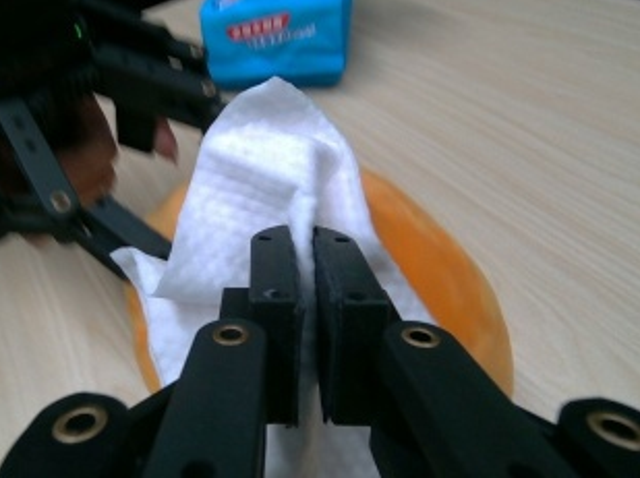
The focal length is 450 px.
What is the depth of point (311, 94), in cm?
35.9
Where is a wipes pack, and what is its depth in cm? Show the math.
Pixel: (274, 23)
Edges: (204, 35), (346, 35)
Apparent span = 346 - 204 = 142 px
Actual span ~ 10.7 cm
Distance = focal length * actual span / apparent span = 450 * 10.7 / 142 = 33.9 cm
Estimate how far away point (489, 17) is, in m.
0.409
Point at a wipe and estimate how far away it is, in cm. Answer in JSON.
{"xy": [274, 178], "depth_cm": 12.6}
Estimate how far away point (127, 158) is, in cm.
33.2
